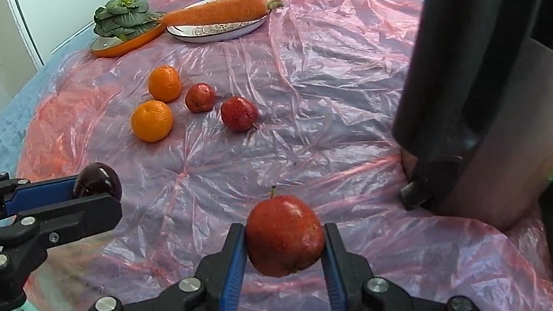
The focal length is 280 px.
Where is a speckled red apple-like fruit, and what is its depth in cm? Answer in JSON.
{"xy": [284, 235], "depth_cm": 10.2}
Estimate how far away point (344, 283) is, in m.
0.080
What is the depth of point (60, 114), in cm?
30.2
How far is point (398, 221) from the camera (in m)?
0.184
